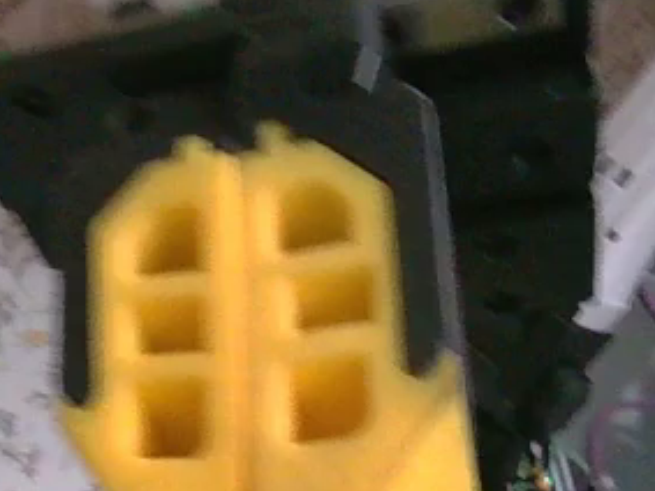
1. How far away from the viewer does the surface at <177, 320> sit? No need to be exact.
About 12 centimetres.
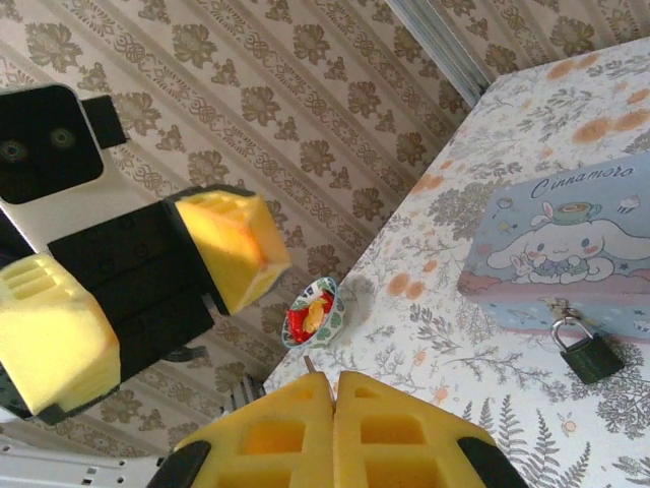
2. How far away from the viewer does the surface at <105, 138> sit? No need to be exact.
About 18 centimetres.
